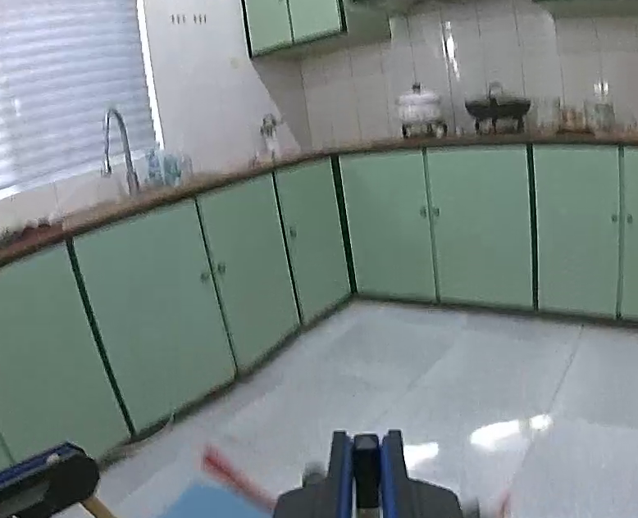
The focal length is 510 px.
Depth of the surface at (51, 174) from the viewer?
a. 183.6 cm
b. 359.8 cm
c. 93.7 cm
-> a
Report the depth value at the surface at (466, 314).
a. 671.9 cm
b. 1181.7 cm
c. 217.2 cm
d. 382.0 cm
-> c
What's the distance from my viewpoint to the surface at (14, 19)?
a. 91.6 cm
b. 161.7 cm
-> b
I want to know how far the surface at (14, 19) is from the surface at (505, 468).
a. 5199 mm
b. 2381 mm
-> b
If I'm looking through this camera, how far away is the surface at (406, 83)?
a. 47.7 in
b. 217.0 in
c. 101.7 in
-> c
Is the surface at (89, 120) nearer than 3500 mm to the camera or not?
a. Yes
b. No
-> a
